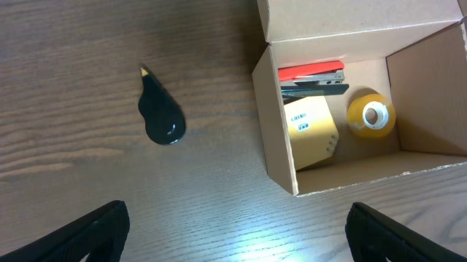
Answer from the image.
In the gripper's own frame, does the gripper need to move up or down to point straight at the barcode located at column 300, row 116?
It's down.
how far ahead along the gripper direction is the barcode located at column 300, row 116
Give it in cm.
Still 20.0 cm.
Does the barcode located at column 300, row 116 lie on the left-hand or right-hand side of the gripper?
For the barcode located at column 300, row 116, it's right.
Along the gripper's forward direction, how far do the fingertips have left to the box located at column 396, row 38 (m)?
About 0.199 m.
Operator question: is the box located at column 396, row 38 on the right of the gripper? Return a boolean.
true
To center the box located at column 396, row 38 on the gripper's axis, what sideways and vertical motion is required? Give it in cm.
The gripper should go 17.3 cm to the right and 5.1 cm up.
